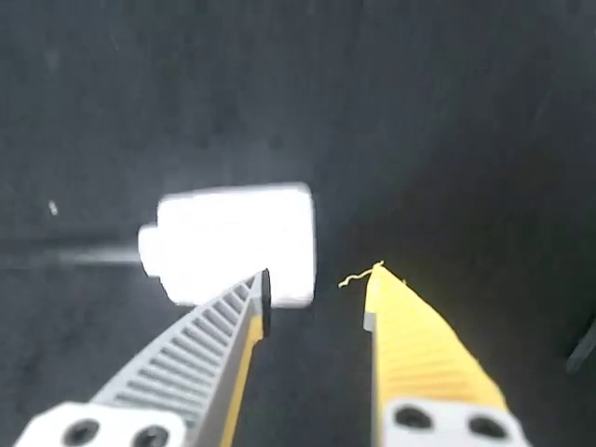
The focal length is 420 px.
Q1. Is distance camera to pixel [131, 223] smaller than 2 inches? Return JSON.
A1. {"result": false}

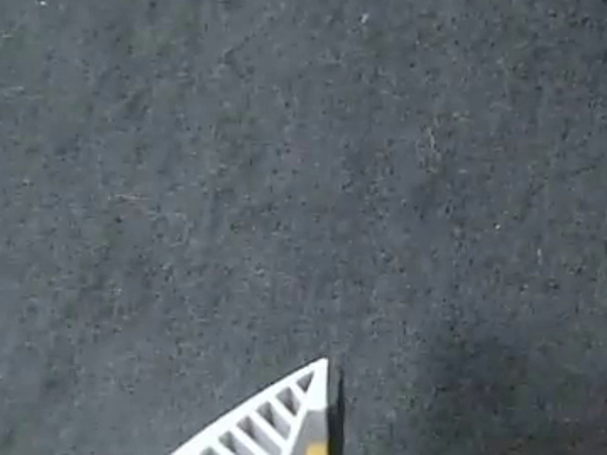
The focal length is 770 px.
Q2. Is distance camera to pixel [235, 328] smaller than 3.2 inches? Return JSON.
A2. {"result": false}

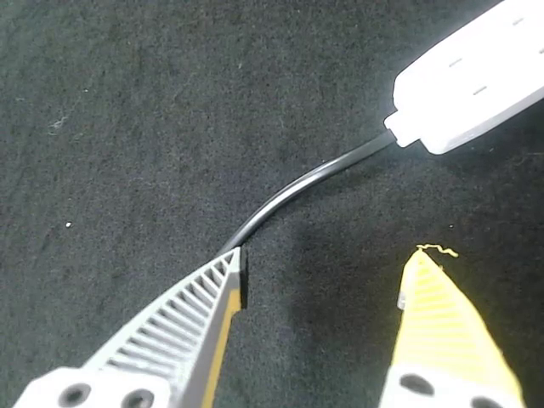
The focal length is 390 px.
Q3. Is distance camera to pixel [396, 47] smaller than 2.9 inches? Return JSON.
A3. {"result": false}

